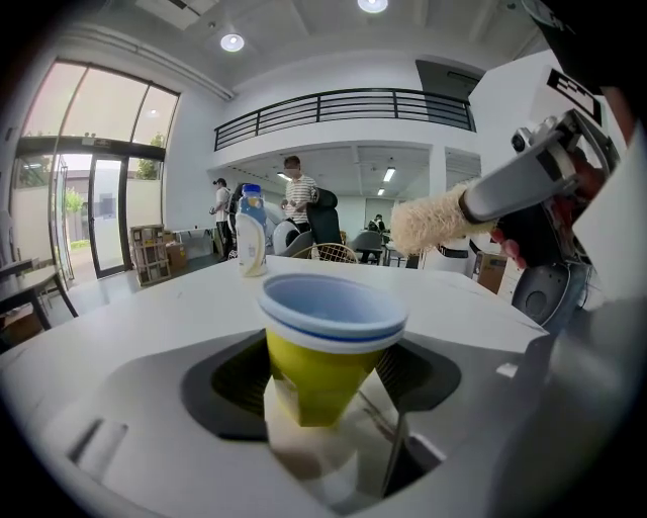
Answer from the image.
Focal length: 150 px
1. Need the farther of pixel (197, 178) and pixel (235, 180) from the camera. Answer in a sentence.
Between pixel (197, 178) and pixel (235, 180), the more distant from the lens is pixel (235, 180).
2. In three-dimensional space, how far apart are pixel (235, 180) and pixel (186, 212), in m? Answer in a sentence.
Measured point to point, pixel (235, 180) and pixel (186, 212) are 1.97 metres apart.
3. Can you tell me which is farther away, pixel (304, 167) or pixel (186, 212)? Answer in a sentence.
Between pixel (186, 212) and pixel (304, 167), the one that lies farther from the camera is pixel (304, 167).
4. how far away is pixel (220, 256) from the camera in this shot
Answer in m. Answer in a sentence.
From the lens, pixel (220, 256) is about 3.55 metres away.
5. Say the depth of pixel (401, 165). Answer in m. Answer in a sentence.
The distance between the lens and pixel (401, 165) is 3.35 metres.
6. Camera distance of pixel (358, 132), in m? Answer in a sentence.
The z-distance from the camera to pixel (358, 132) is 2.26 metres.
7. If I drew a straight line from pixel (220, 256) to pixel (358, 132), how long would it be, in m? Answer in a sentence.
The vector from pixel (220, 256) to pixel (358, 132) has a length of 4.17 metres.
